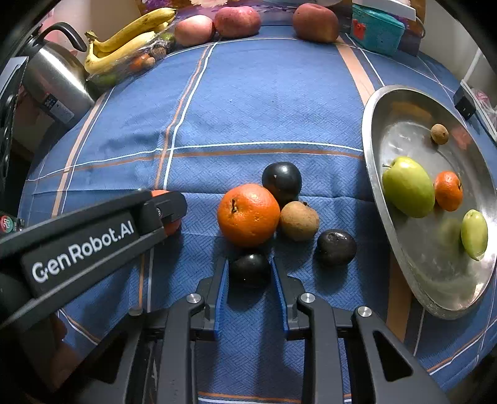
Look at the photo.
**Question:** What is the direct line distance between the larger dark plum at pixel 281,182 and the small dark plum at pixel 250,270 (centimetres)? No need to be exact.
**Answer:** 6 cm

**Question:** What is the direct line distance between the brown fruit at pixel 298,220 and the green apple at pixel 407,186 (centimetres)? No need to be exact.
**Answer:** 8 cm

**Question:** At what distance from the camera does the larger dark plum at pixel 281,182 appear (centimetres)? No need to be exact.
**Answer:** 12 cm

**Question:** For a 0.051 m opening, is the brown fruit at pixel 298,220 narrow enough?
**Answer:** yes

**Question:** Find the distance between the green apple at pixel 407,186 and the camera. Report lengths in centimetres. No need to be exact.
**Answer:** 10 cm

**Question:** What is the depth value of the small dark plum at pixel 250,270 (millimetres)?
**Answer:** 112 mm

